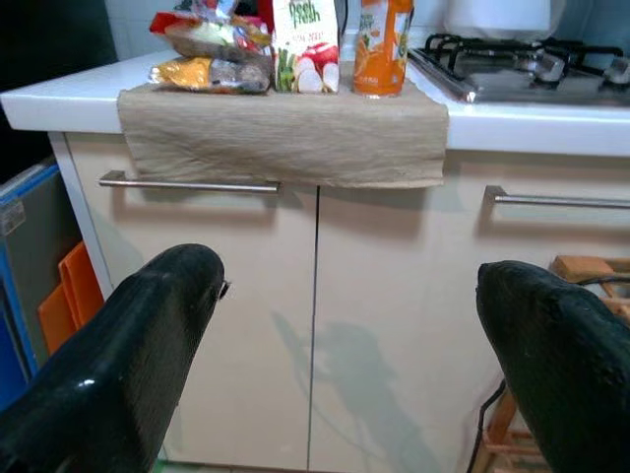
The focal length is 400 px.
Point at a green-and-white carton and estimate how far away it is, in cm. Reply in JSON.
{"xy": [305, 44], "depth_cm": 45.2}
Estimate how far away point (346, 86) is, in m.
0.50
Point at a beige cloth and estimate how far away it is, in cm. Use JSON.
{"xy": [286, 133], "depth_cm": 42.1}
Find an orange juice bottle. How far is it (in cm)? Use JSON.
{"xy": [382, 44], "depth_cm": 42.3}
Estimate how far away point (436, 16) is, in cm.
73.5
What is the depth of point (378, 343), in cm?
58.5
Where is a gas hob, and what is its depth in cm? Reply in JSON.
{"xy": [522, 64], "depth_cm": 56.7}
